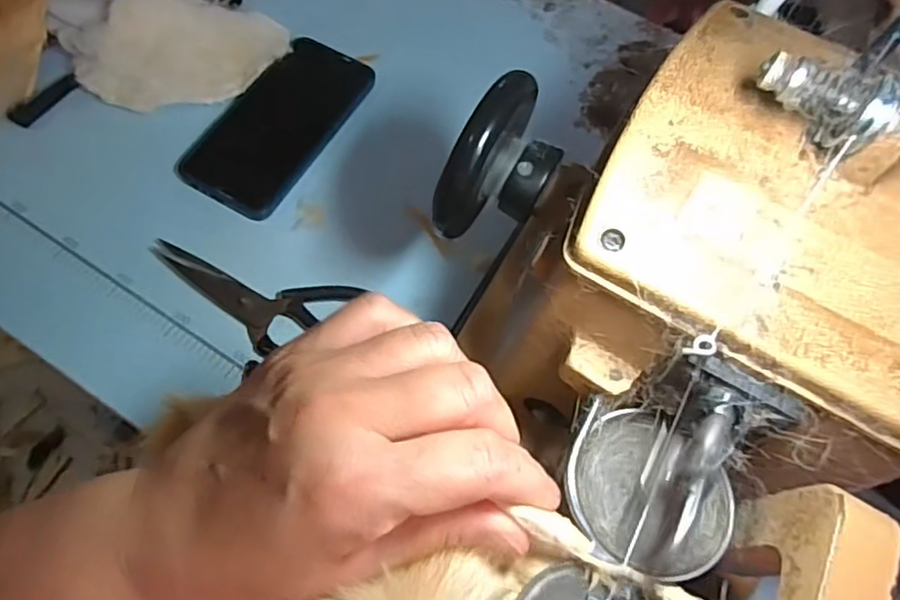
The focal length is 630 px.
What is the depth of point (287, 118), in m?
0.480
